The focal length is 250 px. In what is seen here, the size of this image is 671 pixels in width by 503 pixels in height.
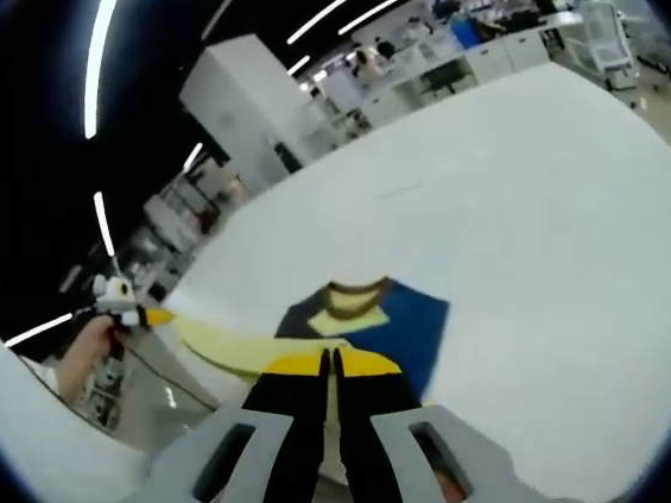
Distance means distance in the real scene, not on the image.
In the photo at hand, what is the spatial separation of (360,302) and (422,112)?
873 millimetres

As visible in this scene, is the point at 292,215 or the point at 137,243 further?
the point at 137,243

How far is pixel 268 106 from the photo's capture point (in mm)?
2592

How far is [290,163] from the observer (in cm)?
277.0

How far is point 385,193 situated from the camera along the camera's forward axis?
61.5 centimetres

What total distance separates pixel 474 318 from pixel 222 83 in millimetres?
3390

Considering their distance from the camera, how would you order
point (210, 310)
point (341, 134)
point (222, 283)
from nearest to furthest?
point (210, 310)
point (222, 283)
point (341, 134)

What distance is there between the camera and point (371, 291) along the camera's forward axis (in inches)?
15.93

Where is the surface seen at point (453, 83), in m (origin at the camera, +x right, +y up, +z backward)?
(1.471, 2.041, -2.358)

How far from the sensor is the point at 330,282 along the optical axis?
482 millimetres

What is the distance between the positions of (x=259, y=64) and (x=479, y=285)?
11.724 ft

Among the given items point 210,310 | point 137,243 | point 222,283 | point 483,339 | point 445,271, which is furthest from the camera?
point 137,243

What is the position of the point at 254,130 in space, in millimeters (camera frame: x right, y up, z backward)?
(-999, 1490, -2750)

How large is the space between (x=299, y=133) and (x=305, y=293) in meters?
2.77

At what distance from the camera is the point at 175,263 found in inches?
191.71

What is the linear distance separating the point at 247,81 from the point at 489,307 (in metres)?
3.27

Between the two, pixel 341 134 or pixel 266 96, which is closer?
pixel 266 96

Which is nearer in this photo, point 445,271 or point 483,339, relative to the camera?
point 483,339

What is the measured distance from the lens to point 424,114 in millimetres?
857

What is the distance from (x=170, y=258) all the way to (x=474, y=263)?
5.99m

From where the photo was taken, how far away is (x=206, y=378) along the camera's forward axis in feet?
1.74

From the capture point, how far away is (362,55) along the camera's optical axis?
3.59m

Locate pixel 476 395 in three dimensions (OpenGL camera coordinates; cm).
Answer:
(14.6, -15.1, -20.1)
